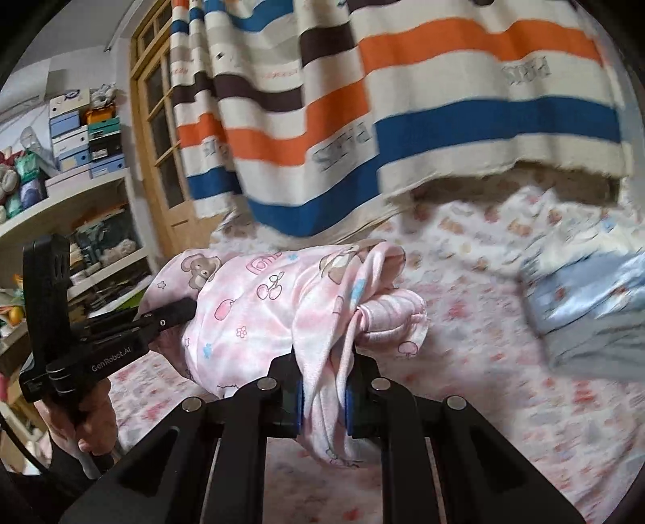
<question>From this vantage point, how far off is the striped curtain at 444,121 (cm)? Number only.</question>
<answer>27.6</answer>
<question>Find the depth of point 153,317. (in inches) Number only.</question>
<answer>6.2</answer>
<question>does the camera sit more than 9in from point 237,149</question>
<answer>yep</answer>
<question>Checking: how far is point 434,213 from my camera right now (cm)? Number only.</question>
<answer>39.6</answer>
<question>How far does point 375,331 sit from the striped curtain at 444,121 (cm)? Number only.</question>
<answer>33.1</answer>
